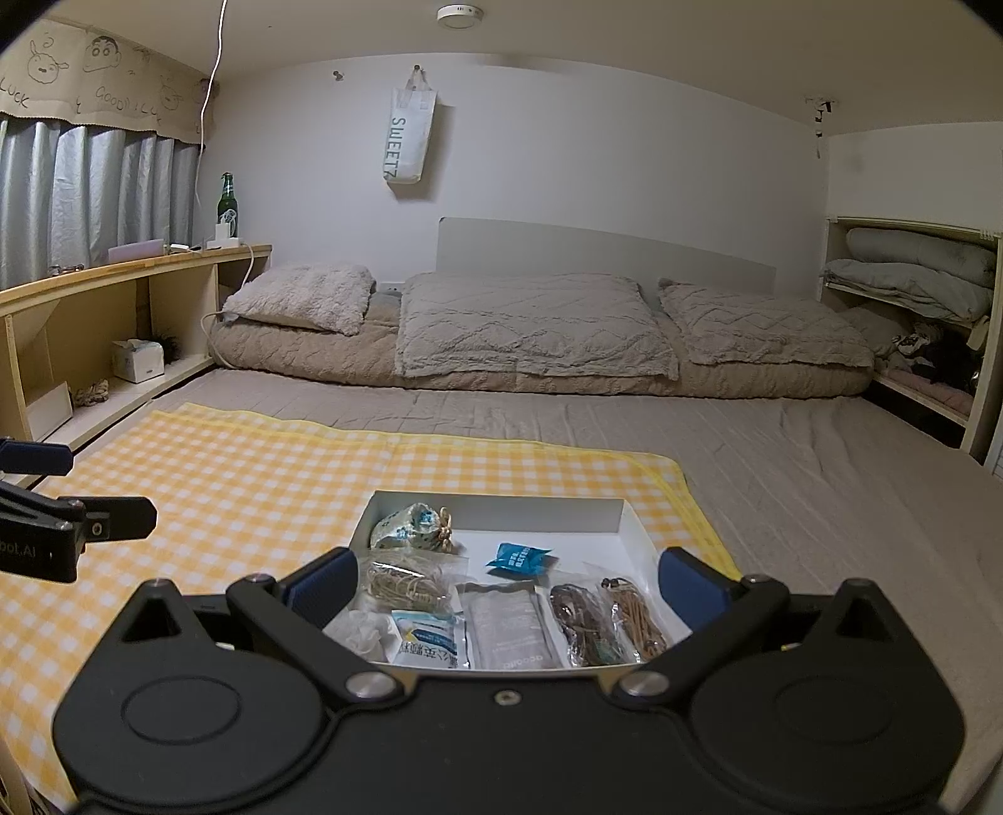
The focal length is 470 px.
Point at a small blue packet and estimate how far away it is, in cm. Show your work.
Location: (519, 557)
Endpoints: (496, 555), (544, 564)
Size in the image = sqrt((544 - 496)^2 + (564 - 555)^2) = 49 px
Physical size: about 5.5 cm
Depth = focal length * physical size / size in the image = 470 * 5.5 / 49 = 52.8 cm
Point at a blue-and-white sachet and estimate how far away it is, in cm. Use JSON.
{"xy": [430, 639], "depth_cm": 36.9}
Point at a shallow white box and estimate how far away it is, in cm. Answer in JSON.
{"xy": [501, 511], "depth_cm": 56.8}
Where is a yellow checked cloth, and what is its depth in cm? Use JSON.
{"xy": [250, 489], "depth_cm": 60.1}
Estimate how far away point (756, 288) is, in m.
1.434
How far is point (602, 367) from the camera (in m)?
1.112
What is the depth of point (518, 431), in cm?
88.1
